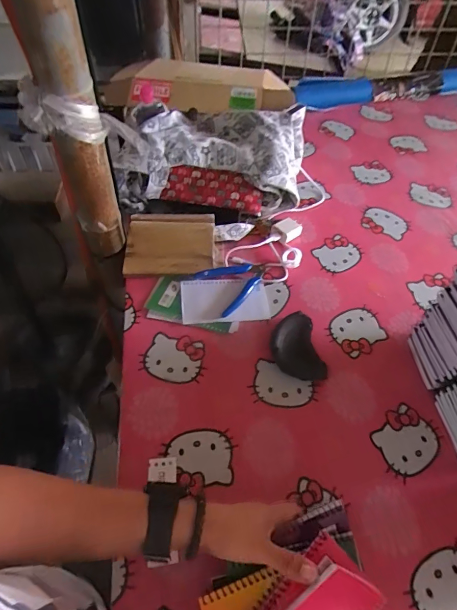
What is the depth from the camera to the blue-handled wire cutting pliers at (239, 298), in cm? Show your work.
Edge pixels: (192, 278), (265, 267)
Actual span across the line of sight ≈ 11.6 cm
Span in pixels = √((265 - 192)² + (278 - 267)²) = 74 px
Focal length ≈ 400 px
Depth = focal length · actual span / span in pixels = 400 · 11.6 / 74 = 62.7 cm
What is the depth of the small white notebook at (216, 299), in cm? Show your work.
Edge pixels: (181, 303), (267, 299)
Actual span across the line of sight ≈ 13.4 cm
Span in pixels = √((267 - 181)² + (303 - 299)²) = 86 px
Depth = focal length · actual span / span in pixels = 400 · 13.4 / 86 = 62.3 cm
